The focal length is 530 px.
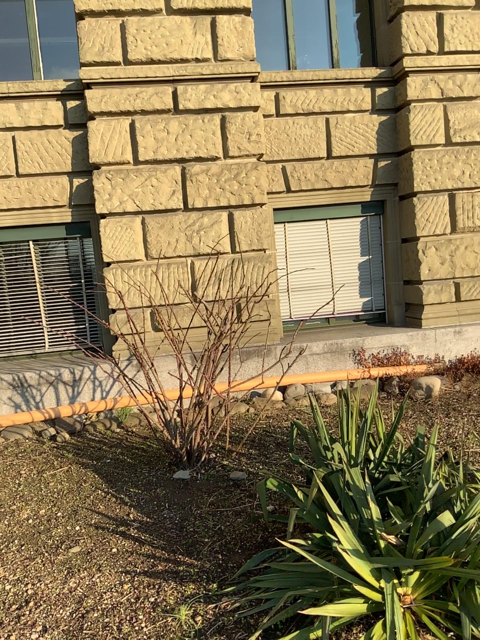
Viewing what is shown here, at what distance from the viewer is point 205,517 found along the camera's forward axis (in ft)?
9.98

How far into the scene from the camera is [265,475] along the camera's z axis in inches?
139

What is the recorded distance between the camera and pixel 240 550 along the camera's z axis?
2.70m

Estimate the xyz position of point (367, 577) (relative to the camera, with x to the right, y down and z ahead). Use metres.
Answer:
(0.49, 1.02, 2.04)

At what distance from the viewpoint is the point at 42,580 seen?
8.36 feet

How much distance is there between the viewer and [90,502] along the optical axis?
3.34 meters

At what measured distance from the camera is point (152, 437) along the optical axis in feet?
14.8

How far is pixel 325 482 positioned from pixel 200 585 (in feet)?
2.42

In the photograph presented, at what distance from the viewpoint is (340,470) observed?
7.91 feet

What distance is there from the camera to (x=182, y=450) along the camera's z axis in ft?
12.8

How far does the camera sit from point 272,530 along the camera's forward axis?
285 centimetres

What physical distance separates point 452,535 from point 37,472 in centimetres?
305

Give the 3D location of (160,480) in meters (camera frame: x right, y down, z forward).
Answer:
(-0.54, 1.14, 3.61)

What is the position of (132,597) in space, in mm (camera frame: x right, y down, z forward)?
(-477, 1274, 2375)
